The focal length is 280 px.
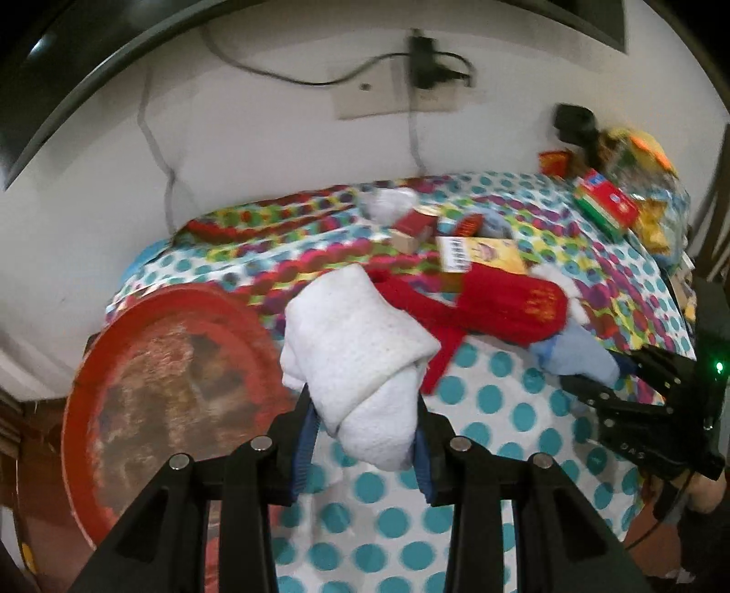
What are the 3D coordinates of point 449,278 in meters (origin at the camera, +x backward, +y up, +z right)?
(-0.251, 0.034, 0.083)

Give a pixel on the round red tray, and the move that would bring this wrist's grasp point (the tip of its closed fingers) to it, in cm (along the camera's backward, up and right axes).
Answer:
(174, 383), offset (-10.8, -3.7, -19.3)

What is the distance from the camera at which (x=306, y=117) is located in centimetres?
29.6

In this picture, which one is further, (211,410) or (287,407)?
(211,410)

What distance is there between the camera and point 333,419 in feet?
0.321

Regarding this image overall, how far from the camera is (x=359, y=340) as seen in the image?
10.4 centimetres

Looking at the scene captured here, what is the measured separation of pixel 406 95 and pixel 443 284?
262 millimetres

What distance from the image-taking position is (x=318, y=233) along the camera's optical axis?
33.5 centimetres

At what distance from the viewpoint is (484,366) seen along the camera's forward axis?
0.711 ft

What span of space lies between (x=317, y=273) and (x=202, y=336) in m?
0.145

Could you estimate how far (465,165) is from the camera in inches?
15.19

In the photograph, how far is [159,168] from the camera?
290 mm

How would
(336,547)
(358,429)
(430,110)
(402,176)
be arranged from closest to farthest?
(358,429)
(336,547)
(430,110)
(402,176)

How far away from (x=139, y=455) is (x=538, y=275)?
0.433m

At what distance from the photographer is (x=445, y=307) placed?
8.91 inches

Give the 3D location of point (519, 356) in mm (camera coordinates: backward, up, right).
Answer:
(-216, -36, 141)

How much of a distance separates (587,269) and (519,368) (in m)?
0.173

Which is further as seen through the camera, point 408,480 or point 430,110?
point 430,110

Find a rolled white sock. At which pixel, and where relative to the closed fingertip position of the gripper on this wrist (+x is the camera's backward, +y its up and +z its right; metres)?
[356,356], offset (0.030, 0.020, -0.001)
